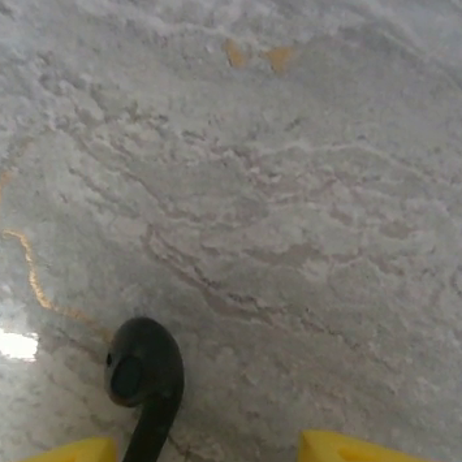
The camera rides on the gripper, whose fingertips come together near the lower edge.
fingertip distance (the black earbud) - 0.021 metres
